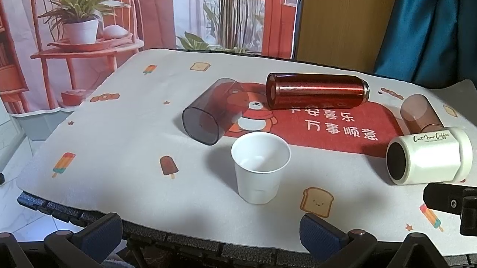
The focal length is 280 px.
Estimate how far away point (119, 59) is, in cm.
88.9
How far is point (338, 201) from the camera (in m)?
0.328
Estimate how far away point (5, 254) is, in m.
0.074
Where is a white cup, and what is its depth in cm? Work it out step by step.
Location: (261, 155)
Opposite edges: (257, 132), (269, 201)
Size in pixels = sqrt((269 - 257)**2 + (201 - 132)**2) = 70 px
Real size ~ 8.4 cm
Distance = focal length * real size / size in pixels = 280 * 8.4 / 70 = 33.6 cm
